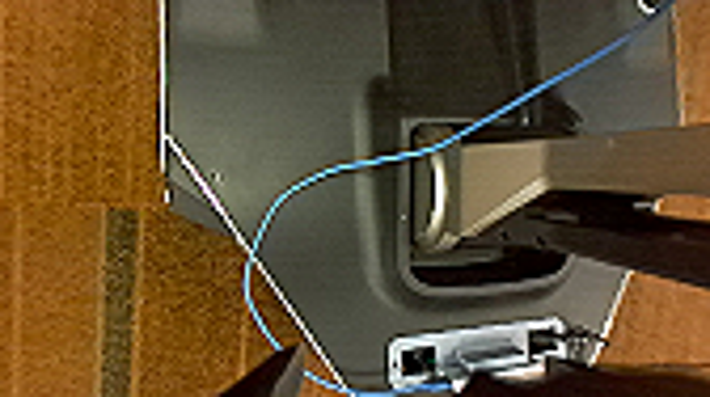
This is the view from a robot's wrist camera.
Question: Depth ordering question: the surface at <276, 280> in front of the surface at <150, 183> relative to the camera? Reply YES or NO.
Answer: YES

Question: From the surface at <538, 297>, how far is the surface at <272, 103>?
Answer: 14.7 inches

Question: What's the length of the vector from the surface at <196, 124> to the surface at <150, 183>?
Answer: 13.0 inches

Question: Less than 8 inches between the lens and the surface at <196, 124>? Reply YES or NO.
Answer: NO

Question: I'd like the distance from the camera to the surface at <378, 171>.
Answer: 15.3 inches

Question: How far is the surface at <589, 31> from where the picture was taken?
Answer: 19.2 inches

